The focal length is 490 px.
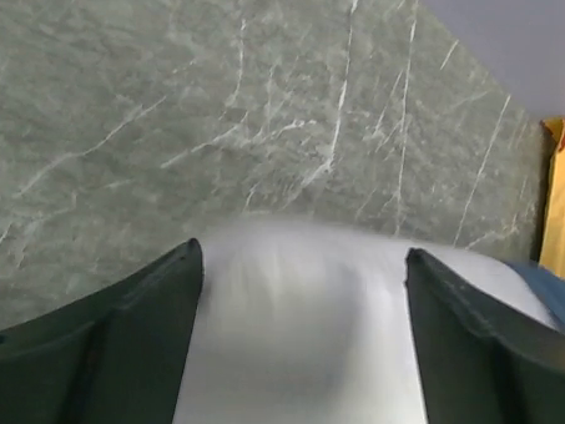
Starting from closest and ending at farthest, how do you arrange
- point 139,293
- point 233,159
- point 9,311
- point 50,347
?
point 50,347, point 139,293, point 9,311, point 233,159

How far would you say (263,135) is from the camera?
1.494ft

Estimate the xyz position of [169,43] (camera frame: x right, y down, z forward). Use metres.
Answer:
(-0.092, -0.138, 0.403)

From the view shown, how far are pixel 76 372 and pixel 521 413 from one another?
0.065 m

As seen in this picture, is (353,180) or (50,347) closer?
(50,347)

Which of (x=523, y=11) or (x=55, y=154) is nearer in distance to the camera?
(x=55, y=154)

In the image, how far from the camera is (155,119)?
0.395 meters

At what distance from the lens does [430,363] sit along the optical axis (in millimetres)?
117

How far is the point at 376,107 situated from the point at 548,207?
0.396m

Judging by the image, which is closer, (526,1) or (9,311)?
(9,311)

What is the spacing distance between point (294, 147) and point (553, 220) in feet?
1.606

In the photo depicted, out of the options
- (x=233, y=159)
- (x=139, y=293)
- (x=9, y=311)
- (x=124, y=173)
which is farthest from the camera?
(x=233, y=159)

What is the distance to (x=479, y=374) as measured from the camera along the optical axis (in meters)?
0.079

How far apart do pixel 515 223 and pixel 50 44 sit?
25.92 inches

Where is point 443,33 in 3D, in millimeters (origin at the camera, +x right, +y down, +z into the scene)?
(215, -239, 628)

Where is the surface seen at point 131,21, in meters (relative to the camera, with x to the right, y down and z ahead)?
(-0.117, -0.148, 0.385)

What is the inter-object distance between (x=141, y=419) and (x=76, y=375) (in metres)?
0.033

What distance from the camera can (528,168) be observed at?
754mm

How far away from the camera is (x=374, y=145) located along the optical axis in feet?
1.784

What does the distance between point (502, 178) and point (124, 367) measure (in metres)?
0.711

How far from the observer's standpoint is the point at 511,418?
6.5 cm

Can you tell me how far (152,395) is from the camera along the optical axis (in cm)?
11.2

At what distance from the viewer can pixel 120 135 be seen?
1.242 feet
